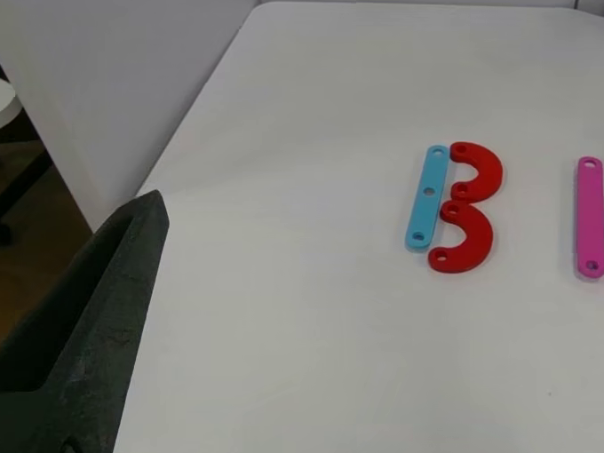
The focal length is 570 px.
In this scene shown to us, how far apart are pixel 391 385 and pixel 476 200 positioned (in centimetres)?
17.6

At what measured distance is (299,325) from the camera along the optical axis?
1.334 ft

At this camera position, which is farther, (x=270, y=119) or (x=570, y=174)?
(x=270, y=119)

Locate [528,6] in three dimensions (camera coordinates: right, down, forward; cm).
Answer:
(27.2, -26.4, 66.6)

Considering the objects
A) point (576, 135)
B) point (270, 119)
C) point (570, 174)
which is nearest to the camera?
point (570, 174)

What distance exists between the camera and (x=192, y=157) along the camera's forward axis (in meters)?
0.558

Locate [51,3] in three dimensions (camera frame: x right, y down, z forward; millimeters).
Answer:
(-179, -161, 427)

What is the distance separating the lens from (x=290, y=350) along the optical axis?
394 millimetres

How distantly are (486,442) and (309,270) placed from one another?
0.583 ft

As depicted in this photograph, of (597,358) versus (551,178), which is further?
(551,178)

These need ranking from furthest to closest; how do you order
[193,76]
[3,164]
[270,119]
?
[3,164] → [193,76] → [270,119]

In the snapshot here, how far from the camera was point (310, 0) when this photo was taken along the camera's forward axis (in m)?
0.759

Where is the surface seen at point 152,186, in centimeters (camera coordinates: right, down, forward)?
(-13.6, -3.7, 54.0)

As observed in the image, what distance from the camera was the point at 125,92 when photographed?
521mm

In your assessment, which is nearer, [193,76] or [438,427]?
[438,427]

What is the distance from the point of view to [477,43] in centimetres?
61.8

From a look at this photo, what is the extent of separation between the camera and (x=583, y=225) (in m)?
0.413

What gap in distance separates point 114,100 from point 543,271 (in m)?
0.380

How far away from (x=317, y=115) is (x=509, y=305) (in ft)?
0.911

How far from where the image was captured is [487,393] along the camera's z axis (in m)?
0.349

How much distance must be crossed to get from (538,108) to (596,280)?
0.668ft

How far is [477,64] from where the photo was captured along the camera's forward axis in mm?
593

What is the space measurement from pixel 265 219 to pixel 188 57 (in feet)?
0.784
